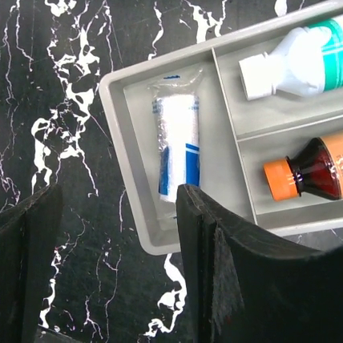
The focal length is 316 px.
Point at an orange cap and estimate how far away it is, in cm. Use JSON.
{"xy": [281, 179], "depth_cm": 21.0}
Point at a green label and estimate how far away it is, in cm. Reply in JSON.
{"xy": [337, 62], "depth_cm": 18.4}
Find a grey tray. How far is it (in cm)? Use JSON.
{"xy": [136, 191], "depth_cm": 24.2}
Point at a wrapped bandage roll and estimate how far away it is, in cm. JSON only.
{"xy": [175, 146], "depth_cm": 23.1}
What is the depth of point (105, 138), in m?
0.279
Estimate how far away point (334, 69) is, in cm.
18.6
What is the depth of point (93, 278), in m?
0.302
